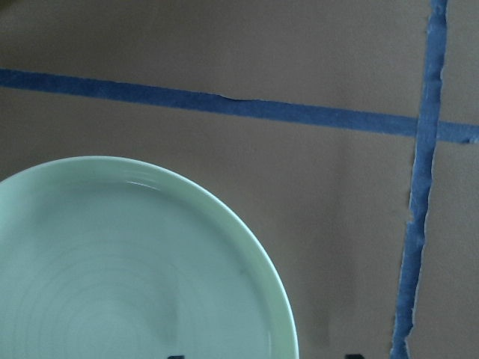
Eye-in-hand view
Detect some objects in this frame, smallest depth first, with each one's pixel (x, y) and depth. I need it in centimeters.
1. blue tape: [460, 133], 17.2 cm
2. blue tape: [426, 133], 17.3 cm
3. blue tape: [403, 126], 17.4 cm
4. light green plate: [101, 257], 17.4 cm

